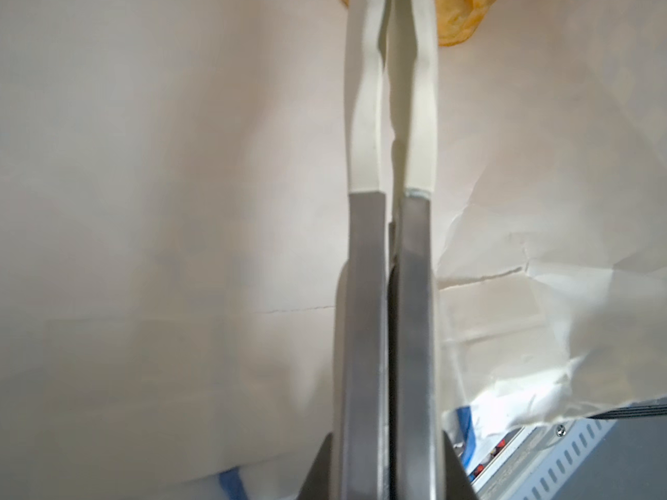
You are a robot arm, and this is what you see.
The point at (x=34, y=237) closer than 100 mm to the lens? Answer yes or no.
No.
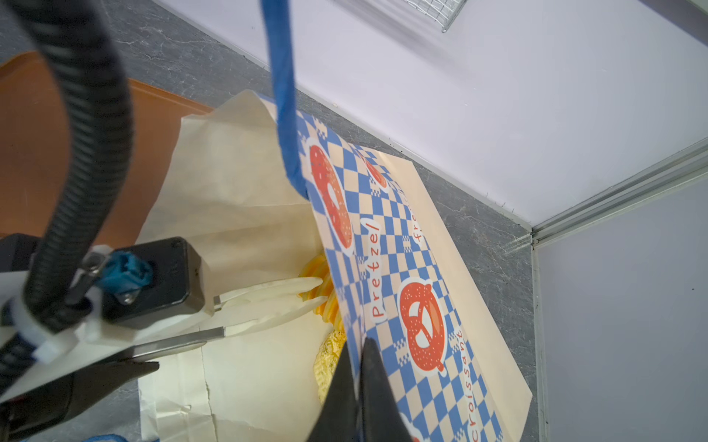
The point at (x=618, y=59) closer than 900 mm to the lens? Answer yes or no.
Yes.
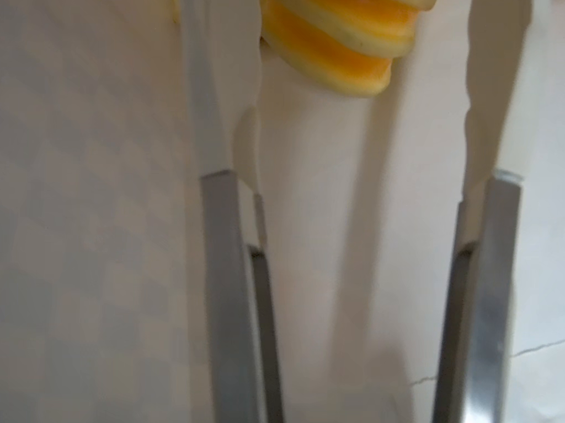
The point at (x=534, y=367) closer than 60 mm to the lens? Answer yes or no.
No.
